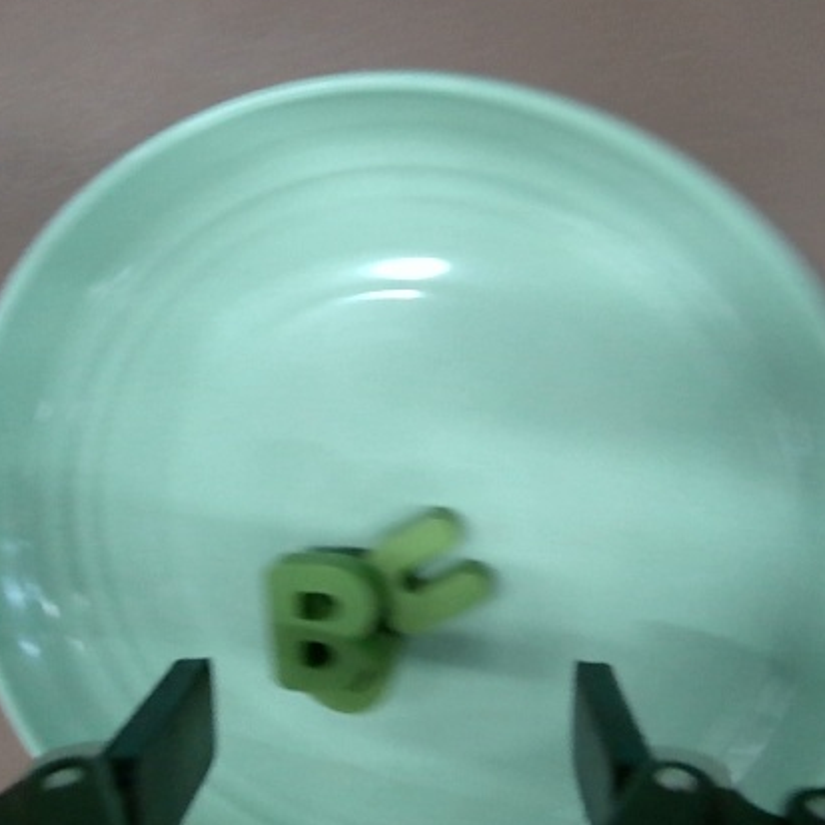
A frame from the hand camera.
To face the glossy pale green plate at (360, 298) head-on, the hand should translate 1 cm to the left and 9 cm up.
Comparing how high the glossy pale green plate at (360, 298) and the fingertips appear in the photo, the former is higher.
